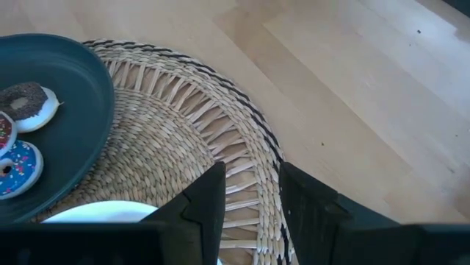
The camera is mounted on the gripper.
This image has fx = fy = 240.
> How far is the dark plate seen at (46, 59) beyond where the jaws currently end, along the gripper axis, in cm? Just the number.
16.2
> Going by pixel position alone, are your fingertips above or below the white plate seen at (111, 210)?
above
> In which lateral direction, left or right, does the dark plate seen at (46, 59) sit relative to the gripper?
left
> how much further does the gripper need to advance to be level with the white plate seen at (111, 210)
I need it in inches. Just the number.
2.1
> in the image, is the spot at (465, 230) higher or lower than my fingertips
lower
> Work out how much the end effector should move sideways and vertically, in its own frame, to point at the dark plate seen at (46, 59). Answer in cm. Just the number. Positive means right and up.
[-20.9, 4.1]
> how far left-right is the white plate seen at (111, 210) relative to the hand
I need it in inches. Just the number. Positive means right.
-4.1
